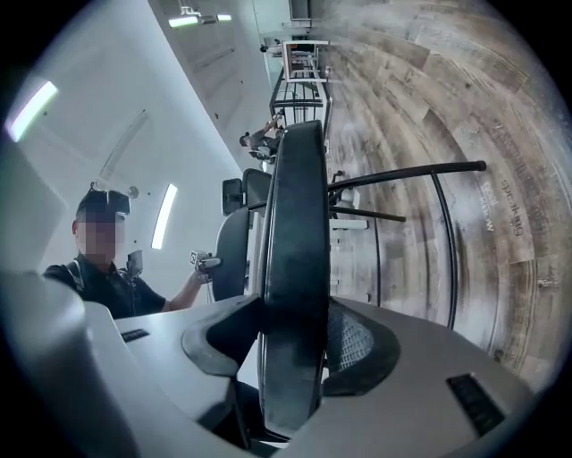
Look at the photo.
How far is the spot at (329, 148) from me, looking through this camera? 2.04 meters, roughly.
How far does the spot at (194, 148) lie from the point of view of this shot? Its depth is about 2.56 meters.
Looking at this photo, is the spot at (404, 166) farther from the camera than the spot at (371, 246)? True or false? false
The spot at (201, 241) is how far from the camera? The spot at (201, 241) sits about 3.57 meters away.
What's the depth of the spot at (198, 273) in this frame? The depth is 0.53 meters.
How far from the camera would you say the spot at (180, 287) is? The camera is 2.78 meters from the spot at (180, 287).
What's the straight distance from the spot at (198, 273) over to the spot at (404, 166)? Around 1.02 meters, point to point.
